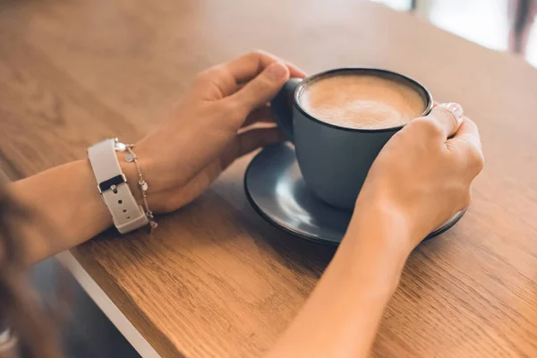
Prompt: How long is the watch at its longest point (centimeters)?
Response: 6.2 centimetres

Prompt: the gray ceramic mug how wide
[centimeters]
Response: 8.8 centimetres

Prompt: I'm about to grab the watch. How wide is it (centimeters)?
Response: 1.9 centimetres

